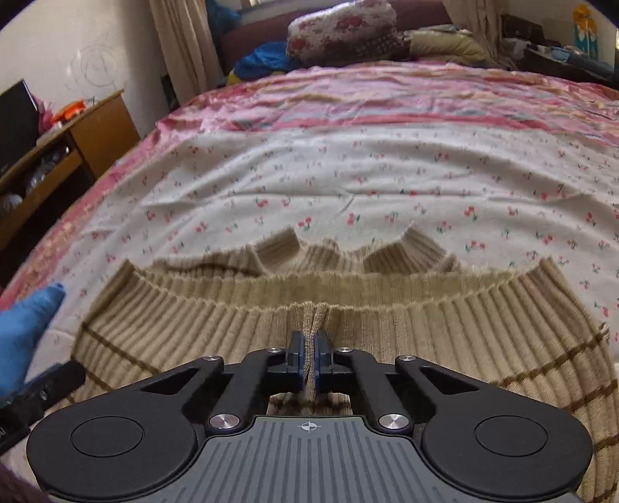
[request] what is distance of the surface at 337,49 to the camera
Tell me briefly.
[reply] 112.5 cm or so.
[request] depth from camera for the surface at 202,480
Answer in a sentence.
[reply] It's 3.8 cm away.
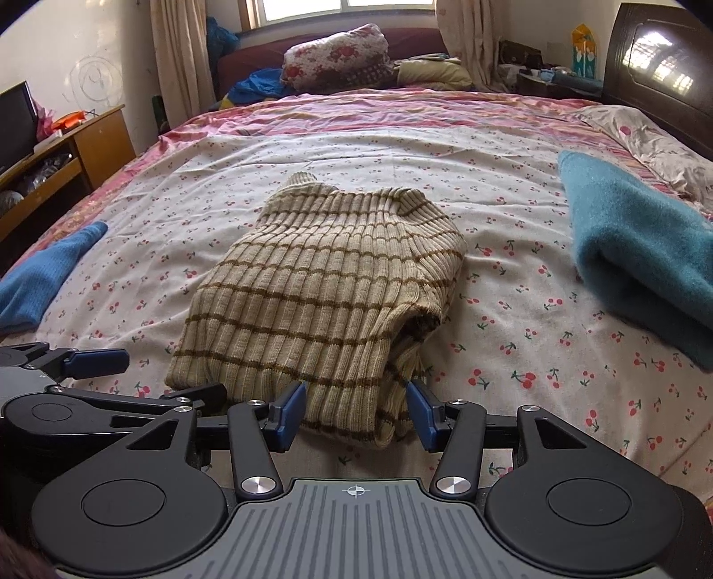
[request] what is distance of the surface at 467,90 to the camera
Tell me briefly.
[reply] 140.1 cm or so.
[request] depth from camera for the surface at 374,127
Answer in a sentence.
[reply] It's 67.2 cm away.
